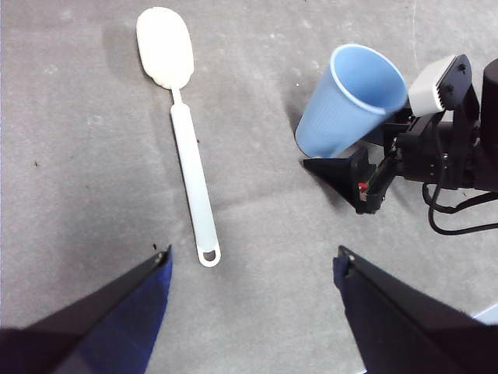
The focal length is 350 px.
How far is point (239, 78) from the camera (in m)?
0.429
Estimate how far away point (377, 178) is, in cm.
33.0
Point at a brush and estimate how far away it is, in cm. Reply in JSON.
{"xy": [191, 179], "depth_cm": 32.3}
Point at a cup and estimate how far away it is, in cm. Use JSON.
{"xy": [349, 100], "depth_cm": 31.1}
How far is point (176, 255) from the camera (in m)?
0.303
